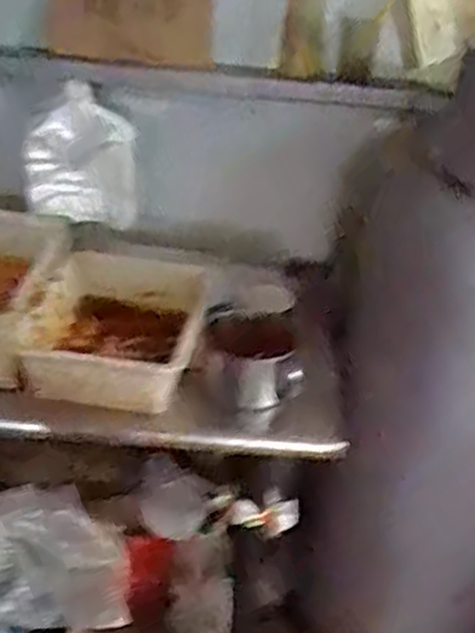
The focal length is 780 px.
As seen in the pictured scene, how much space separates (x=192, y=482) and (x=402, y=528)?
37.7 cm

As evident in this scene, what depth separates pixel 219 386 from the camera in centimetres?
103.6

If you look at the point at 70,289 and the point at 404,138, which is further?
the point at 404,138

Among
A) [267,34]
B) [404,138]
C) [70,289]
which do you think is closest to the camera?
[70,289]

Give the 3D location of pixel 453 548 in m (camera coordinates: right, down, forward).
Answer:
(0.365, 0.391, 1.266)

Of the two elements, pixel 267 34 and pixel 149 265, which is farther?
pixel 267 34

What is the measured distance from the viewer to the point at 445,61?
1232 mm

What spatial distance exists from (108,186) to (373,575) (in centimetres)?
80.9

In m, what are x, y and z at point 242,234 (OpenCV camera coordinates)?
(0.010, -0.138, 1.366)

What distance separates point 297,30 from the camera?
4.013 feet

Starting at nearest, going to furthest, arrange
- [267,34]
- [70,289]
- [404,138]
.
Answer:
[70,289]
[404,138]
[267,34]

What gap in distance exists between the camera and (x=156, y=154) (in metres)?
1.276

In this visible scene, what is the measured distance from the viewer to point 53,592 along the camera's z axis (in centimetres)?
122.7

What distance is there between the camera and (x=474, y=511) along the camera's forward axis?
123.6 cm

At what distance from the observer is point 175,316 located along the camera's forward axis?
4.027 ft

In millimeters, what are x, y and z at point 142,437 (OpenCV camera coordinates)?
(-125, 160, 1011)

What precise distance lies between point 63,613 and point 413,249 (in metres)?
0.818

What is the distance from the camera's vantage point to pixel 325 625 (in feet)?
4.458

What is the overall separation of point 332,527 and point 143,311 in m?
0.522

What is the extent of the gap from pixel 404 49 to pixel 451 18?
9.2cm

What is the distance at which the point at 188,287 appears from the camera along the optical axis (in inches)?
50.25

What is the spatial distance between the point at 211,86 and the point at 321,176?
0.235 metres

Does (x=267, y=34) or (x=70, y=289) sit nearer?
(x=70, y=289)
